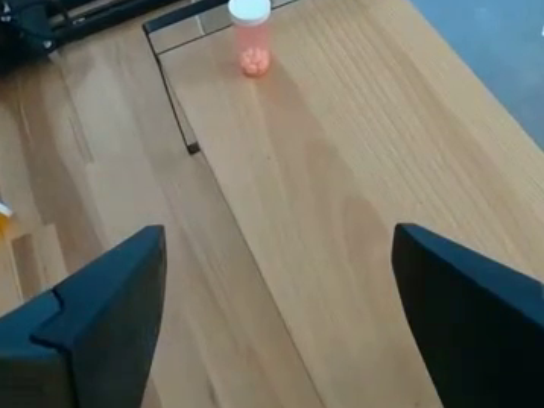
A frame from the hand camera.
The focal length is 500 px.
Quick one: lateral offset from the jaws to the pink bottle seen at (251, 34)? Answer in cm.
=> 0.4 centimetres to the left
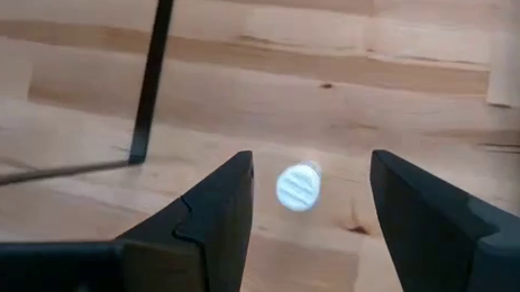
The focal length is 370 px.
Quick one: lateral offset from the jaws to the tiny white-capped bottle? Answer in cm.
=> 0.1 centimetres to the left
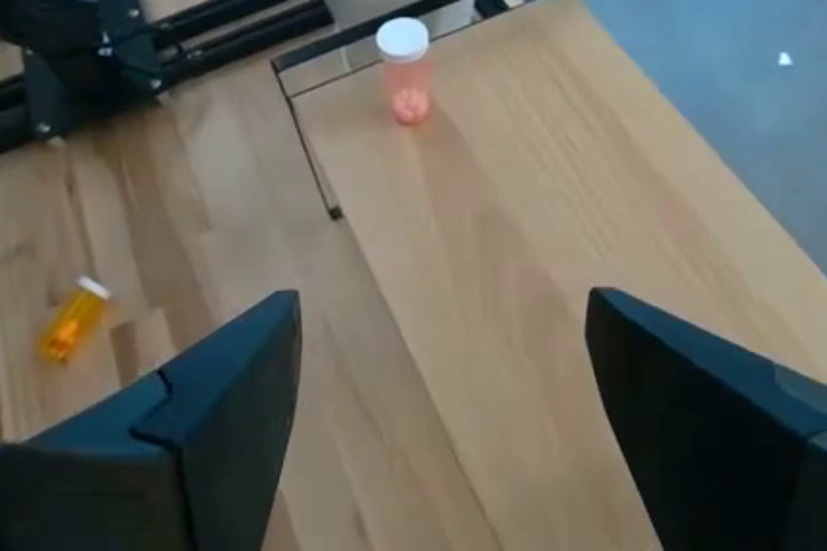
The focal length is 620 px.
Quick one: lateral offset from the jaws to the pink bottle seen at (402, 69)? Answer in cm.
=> 0.7 centimetres to the left
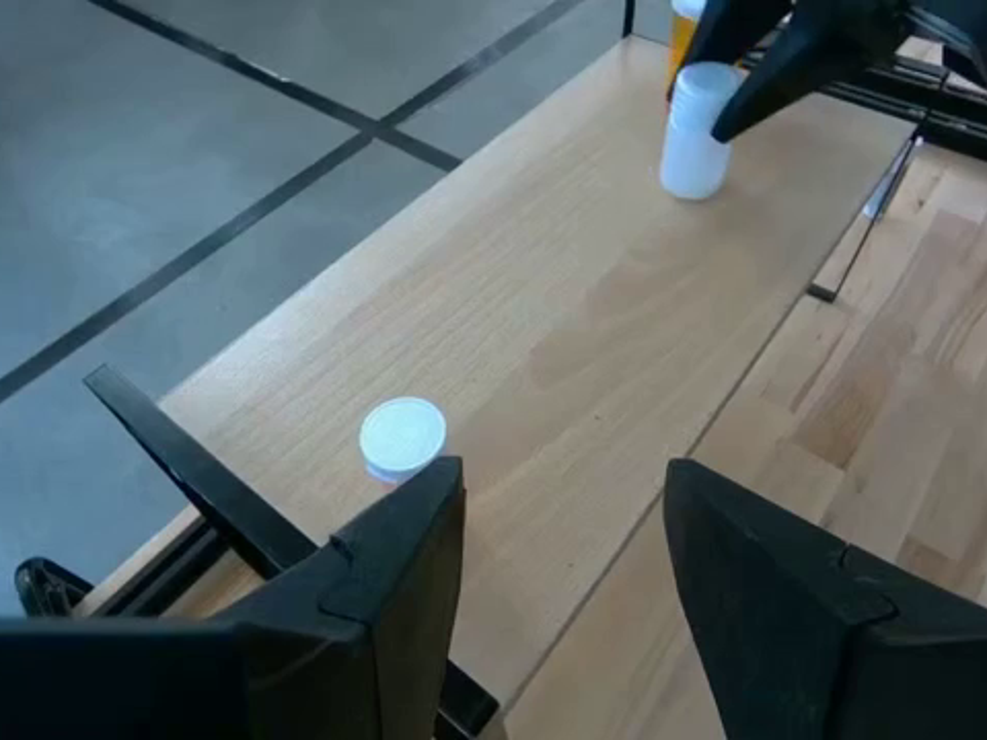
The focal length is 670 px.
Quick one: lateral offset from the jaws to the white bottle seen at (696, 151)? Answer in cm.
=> 7.9 centimetres to the right
